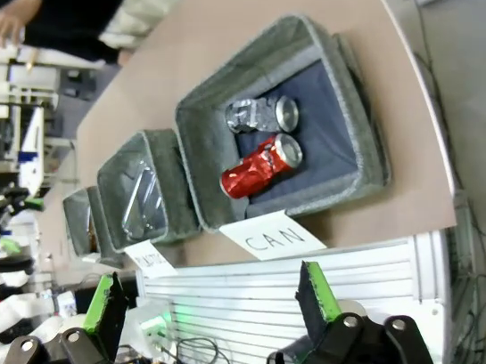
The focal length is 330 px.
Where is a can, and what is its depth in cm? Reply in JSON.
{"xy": [278, 155], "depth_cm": 42.1}
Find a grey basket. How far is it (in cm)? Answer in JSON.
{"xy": [294, 44], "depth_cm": 39.0}
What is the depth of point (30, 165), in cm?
204.4
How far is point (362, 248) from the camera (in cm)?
51.8
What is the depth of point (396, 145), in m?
0.339
